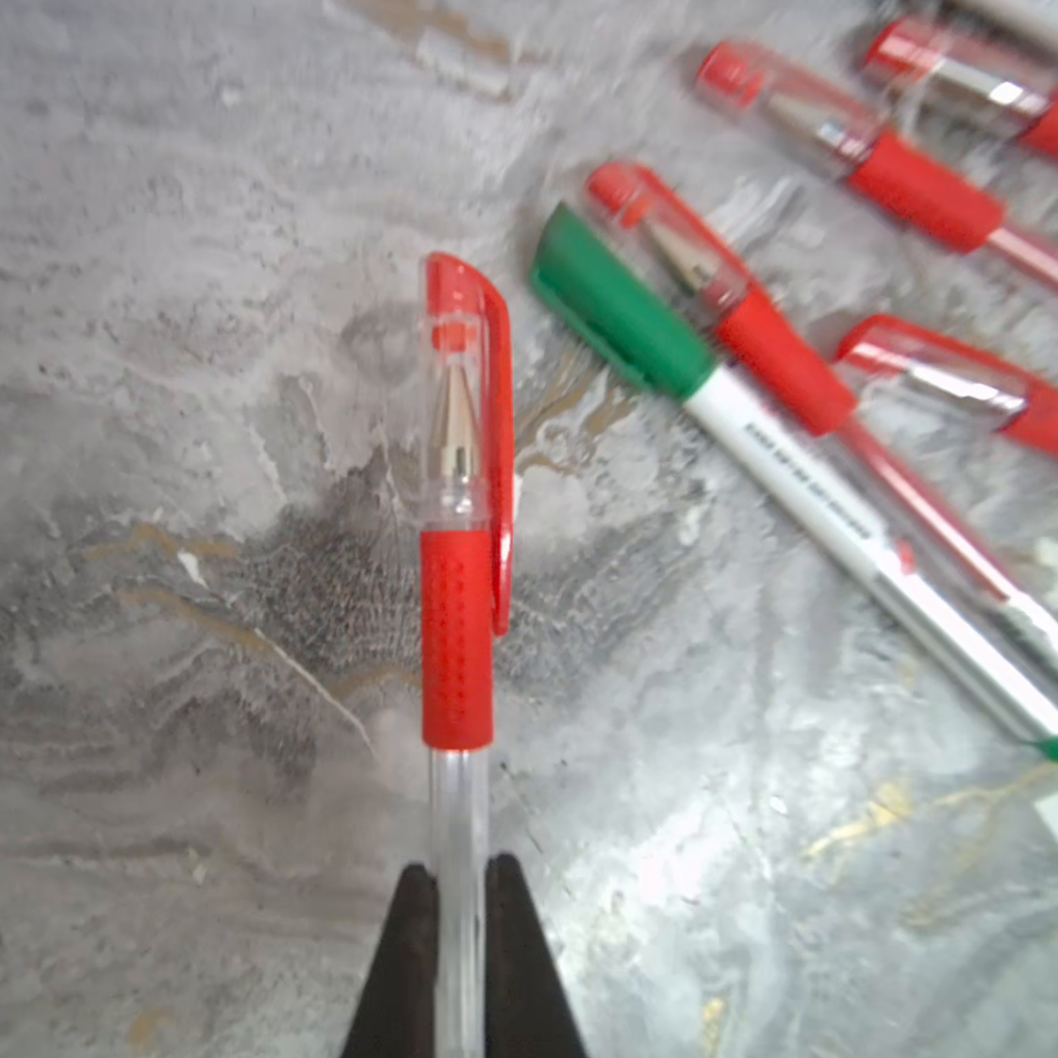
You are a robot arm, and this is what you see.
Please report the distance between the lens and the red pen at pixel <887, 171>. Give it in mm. Somewhere near 127mm.
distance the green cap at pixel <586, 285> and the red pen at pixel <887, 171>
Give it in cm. Around 6.6cm, point to point.
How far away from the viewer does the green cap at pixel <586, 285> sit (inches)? Estimated at 4.7in.
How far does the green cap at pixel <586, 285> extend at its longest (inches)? Maybe 1.6in.
